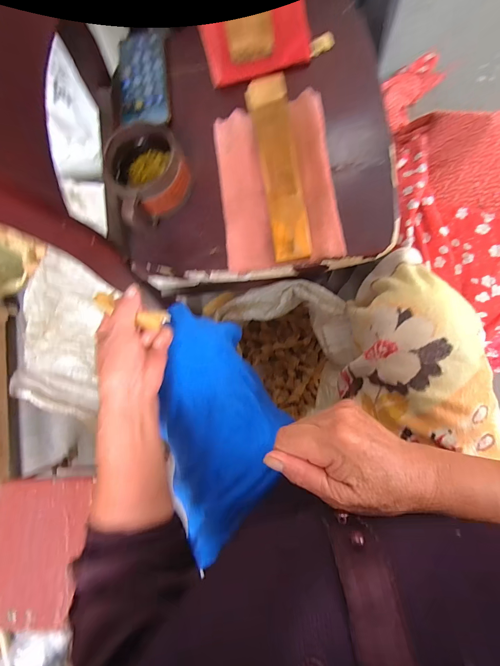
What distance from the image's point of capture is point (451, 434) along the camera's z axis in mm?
355

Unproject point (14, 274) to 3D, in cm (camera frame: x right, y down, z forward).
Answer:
(-71.3, -17.8, 97.3)

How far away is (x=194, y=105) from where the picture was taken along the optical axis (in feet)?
1.596

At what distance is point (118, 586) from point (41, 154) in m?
0.449

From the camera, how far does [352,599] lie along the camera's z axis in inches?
6.72

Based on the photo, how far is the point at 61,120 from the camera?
793mm

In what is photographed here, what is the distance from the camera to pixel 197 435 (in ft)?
1.281

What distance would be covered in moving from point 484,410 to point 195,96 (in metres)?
0.578

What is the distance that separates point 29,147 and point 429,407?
1.747ft

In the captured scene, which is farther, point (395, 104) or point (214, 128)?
point (395, 104)

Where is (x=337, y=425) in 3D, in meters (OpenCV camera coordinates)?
(0.061, 0.065, 0.227)

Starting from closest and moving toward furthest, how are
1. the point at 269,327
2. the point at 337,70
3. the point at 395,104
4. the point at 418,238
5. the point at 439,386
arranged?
the point at 439,386 → the point at 337,70 → the point at 418,238 → the point at 269,327 → the point at 395,104

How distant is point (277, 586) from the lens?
190 mm

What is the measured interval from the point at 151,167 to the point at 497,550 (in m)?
0.532

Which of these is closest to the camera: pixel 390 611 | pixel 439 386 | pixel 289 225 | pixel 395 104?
pixel 390 611

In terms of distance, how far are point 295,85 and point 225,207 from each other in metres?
0.204

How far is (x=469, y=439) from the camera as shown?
35.3cm

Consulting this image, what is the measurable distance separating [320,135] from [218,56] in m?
0.210

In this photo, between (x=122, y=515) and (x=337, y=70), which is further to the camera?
(x=337, y=70)

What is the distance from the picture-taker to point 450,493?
225mm

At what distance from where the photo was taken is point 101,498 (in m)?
0.293

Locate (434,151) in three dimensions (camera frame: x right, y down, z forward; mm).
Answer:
(379, -373, 661)

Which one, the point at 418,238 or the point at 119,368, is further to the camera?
the point at 418,238
